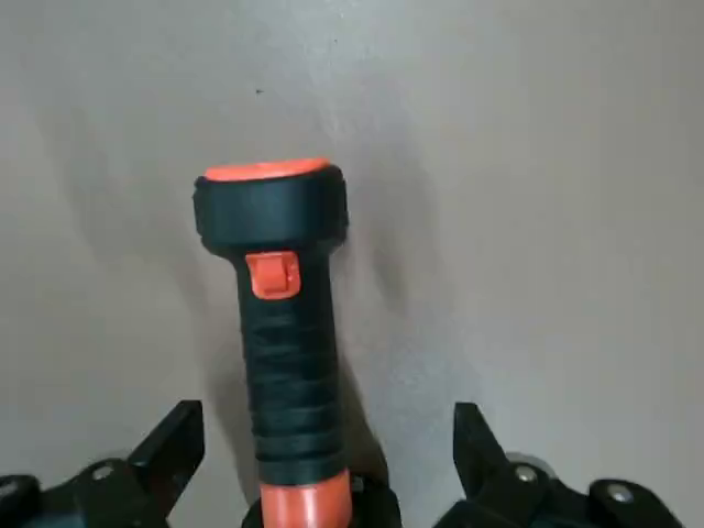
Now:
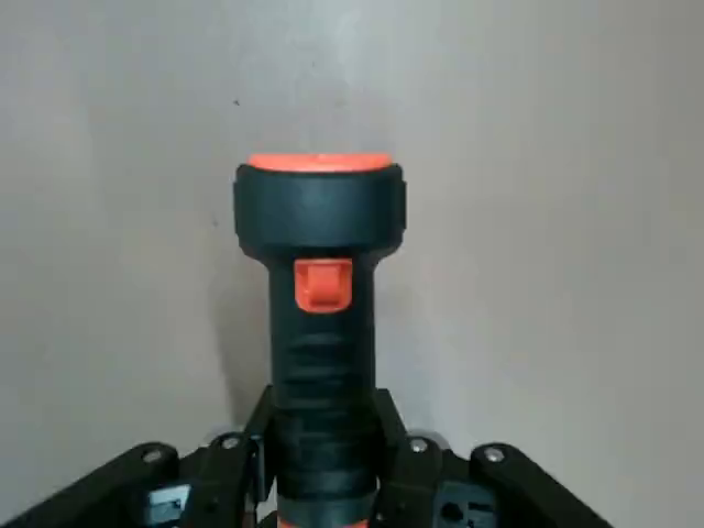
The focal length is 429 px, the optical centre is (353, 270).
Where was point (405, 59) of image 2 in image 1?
[430, 22]
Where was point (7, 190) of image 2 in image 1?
[27, 224]
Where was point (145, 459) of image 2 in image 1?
on the gripper
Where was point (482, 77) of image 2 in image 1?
[519, 29]
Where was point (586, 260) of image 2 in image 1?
[664, 220]
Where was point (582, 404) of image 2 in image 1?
[679, 385]
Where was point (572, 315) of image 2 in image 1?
[655, 284]
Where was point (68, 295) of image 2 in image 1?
[101, 326]
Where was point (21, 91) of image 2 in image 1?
[30, 118]
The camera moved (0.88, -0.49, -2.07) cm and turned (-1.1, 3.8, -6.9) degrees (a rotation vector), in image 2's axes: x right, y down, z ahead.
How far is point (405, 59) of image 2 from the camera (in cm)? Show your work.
Match in image 1: (430, 22)
Lens distortion: small
With the camera's turn undone = (430, 22) rotated by (1.1, -3.8, 6.9) degrees = (431, 23)
Shift in y = 23 − 59 = -36 px
Pixels from centre = 23 − 270 = -247 px
Depth = (focal length × move down − pixels from centre × move ahead) / shift = (429 × (-0.49) − (-247) × (-2.07)) / (-36) = (-210.21 − 511.29) / (-36) = -721.5 / (-36) = 20.0 cm
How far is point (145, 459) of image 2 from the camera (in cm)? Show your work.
Match in image 1: it moves with the camera, so can't triangulate
Estimated depth ≈ 10.1 cm
